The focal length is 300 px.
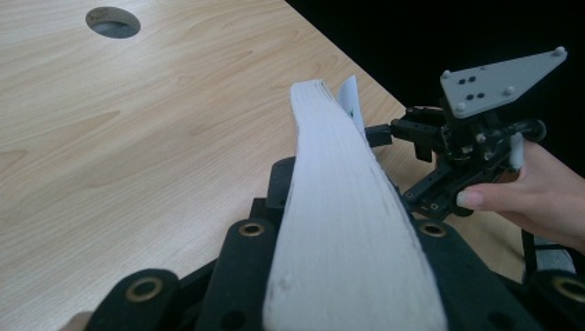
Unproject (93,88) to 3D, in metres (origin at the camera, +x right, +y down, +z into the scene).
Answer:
(-0.178, -0.069, 0.265)

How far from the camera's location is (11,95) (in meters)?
0.236

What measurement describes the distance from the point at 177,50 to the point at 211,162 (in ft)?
0.472

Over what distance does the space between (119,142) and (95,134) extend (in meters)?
0.019

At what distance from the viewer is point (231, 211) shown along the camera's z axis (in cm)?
25.5

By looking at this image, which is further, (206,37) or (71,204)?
(206,37)

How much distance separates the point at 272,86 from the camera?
353 mm

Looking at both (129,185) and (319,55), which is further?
(319,55)

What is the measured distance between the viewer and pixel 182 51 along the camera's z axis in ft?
1.077

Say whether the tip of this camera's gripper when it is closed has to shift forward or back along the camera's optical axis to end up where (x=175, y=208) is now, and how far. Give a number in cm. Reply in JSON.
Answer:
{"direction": "forward", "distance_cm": 12.6}

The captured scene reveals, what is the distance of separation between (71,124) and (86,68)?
0.065 meters

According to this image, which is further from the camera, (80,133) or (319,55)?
(319,55)

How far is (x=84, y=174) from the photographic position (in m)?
0.227

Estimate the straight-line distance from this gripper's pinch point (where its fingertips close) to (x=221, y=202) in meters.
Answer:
0.161

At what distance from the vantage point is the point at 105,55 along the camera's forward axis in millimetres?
288

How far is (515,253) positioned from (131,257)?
1.381 ft

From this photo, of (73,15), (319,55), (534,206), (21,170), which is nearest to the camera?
(21,170)

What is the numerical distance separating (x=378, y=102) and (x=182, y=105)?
261 millimetres

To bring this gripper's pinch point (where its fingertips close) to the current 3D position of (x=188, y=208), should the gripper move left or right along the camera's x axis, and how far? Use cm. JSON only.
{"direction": "left", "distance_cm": 9.5}

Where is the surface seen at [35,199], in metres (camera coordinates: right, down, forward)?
(-0.179, 0.023, 0.206)

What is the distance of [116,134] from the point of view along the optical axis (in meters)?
0.252

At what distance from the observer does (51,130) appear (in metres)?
0.234

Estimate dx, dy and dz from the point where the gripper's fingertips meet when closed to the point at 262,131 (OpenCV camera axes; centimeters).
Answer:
(-4.1, -4.3, 19.9)

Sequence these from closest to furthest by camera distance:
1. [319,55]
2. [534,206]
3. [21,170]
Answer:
[21,170], [534,206], [319,55]

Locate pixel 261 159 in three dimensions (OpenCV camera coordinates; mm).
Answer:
(-31, -6, 295)

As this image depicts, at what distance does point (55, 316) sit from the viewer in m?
0.180

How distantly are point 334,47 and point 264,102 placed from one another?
179mm
